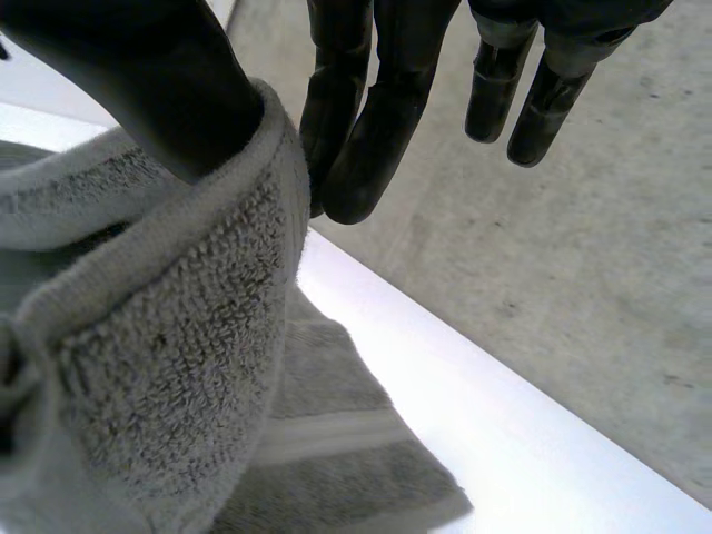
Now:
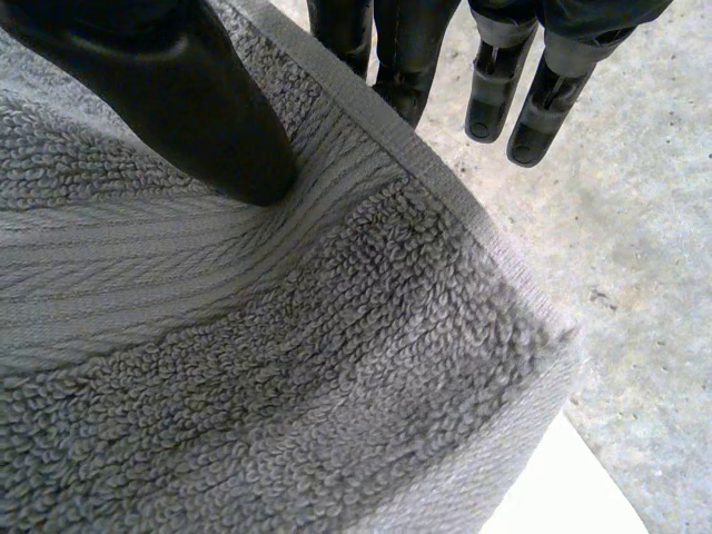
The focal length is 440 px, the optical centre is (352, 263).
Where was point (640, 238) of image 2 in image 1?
[682, 322]
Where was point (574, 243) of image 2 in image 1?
[628, 340]
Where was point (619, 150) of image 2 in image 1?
[630, 259]
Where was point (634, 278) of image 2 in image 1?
[694, 356]
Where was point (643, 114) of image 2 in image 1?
[636, 227]
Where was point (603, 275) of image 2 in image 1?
[666, 360]
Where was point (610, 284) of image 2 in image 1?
[675, 367]
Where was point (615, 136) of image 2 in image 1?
[622, 249]
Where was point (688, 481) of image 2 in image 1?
out of view
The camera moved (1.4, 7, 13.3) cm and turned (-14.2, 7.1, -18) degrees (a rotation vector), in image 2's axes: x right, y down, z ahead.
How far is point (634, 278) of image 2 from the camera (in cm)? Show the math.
Match in image 1: (694, 356)
Lens distortion: small
With the camera's turn undone = (694, 356) rotated by (14.2, -7.1, 18) degrees = (579, 325)
Parallax in x = 579 - 634 = -55 px
Pixels from centre = 579 - 352 = 227 px
Depth = (focal length * move right - pixels from centre * move ahead) / parallax = (440 * 1.4 - 227 * 13.3) / (-55) = (616 - 3019.1) / (-55) = -2403.1 / (-55) = 43.7 cm
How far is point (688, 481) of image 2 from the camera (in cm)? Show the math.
Match in image 1: out of view, so can't triangulate
Depth by eye ≈ 43.7 cm
